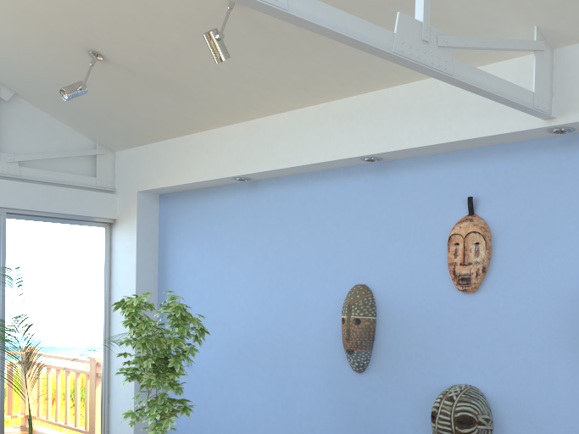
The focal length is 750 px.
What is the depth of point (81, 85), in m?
4.615
